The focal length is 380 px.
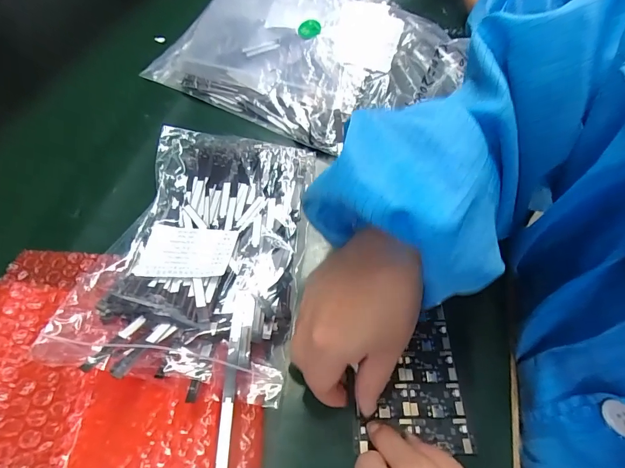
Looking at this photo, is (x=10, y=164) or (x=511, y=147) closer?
(x=511, y=147)

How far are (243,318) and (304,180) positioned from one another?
150 millimetres

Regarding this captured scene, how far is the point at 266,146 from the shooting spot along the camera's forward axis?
0.36 meters

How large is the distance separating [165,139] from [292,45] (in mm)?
168

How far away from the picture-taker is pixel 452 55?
1.521 ft

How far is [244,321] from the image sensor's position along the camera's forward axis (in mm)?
255

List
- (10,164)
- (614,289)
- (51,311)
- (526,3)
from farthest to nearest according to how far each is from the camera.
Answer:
(526,3) → (10,164) → (51,311) → (614,289)

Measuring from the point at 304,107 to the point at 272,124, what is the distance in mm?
38

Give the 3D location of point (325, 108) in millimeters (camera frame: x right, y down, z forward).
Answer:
(13, -128, 390)

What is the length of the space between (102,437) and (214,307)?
9.7 centimetres

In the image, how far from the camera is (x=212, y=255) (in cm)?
29.7

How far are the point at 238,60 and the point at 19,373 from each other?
34.4cm

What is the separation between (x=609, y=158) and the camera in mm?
180

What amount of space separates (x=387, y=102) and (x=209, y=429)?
324mm

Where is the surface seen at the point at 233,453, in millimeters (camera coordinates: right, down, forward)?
(-46, 128, 223)

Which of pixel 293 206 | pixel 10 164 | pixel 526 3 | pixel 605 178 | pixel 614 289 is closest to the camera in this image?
pixel 605 178

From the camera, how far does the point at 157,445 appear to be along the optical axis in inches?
8.66

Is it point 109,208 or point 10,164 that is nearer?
point 109,208

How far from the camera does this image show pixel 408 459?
21.9 centimetres

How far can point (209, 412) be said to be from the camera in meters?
0.23

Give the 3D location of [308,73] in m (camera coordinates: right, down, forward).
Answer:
(-0.004, -0.168, 0.402)

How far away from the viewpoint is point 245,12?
0.44 metres

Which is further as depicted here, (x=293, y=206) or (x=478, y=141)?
(x=293, y=206)
